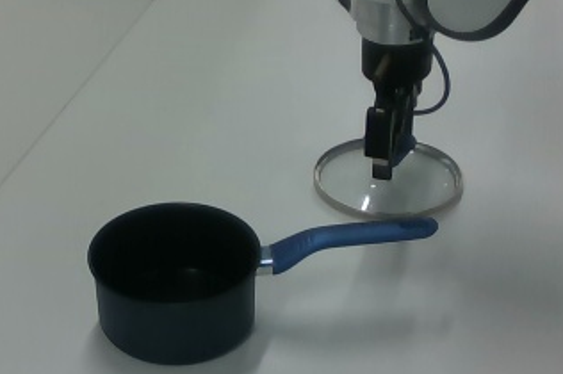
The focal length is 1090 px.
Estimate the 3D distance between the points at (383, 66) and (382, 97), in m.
0.037
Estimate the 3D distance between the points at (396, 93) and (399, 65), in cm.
3.7
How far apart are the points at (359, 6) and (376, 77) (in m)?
0.081
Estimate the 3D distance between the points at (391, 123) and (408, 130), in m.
0.139
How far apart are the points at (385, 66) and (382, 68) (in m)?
0.005
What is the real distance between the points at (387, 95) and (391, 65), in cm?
3.8
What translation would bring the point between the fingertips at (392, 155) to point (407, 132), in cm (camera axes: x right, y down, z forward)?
2.3, -2.9, 2.4
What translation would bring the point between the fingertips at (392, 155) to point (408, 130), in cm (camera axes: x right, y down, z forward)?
2.4, -3.1, 2.1
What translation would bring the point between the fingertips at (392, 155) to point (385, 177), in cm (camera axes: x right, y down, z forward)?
-1.9, 2.7, -4.4
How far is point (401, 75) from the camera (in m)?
1.157
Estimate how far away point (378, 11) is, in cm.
111.3
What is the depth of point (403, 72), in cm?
115.5
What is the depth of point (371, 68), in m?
1.171
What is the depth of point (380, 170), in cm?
122.0
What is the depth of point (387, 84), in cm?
116.8
